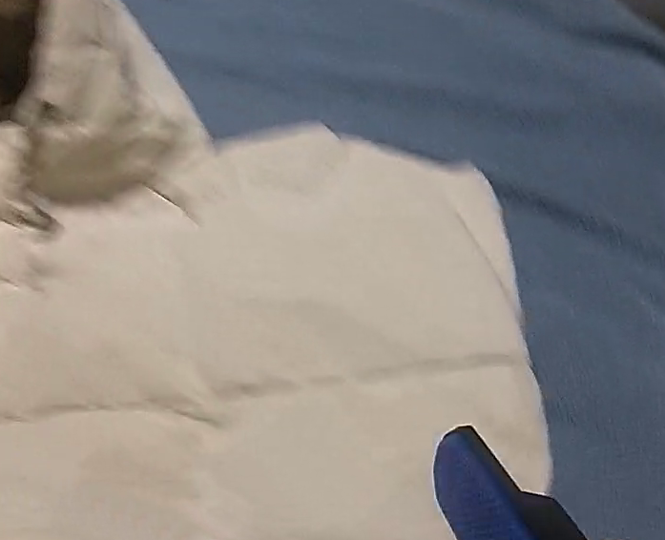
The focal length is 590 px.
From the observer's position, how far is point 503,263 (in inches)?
10.59

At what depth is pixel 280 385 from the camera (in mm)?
221

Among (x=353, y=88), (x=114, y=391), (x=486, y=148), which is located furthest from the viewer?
(x=353, y=88)

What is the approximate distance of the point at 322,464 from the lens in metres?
0.20

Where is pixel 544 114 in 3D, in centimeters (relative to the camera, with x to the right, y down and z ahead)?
(14.6, -10.2, 36.9)

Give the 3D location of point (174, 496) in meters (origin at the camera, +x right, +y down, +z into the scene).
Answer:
(-0.053, 0.080, 0.190)

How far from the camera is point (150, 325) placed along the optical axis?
0.24 m

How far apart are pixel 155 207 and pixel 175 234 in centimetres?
3.0

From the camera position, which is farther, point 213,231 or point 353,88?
point 353,88

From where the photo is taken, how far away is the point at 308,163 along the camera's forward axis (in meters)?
0.33

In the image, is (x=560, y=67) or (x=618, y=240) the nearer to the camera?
(x=618, y=240)

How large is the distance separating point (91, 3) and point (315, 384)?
256 mm

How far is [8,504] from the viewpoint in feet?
0.61

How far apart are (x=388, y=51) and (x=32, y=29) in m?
0.29

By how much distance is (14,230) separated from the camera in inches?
12.53

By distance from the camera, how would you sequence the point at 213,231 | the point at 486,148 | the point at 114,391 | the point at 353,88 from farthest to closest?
the point at 353,88 → the point at 486,148 → the point at 213,231 → the point at 114,391

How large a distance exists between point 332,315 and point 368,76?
10.02 inches

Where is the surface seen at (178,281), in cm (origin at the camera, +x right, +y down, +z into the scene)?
(-6.8, 0.5, 25.5)

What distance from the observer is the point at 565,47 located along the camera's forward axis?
0.42 m

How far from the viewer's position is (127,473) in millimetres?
195

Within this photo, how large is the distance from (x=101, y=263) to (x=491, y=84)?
11.53 inches

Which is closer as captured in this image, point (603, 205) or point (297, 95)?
point (603, 205)

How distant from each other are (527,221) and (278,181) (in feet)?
0.47
